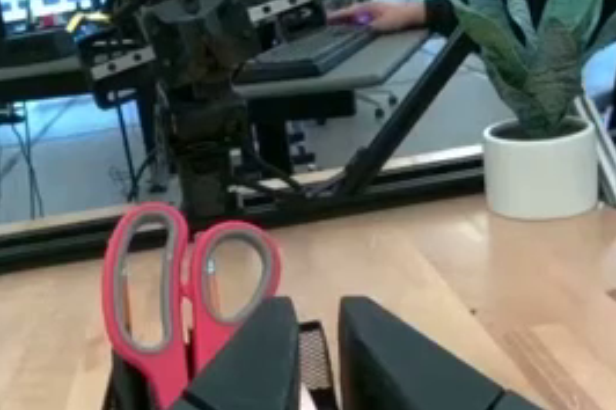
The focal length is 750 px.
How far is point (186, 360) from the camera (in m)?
0.303
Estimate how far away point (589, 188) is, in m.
0.662
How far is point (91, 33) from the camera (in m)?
0.554
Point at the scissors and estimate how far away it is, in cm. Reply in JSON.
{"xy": [174, 357], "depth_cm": 30.0}
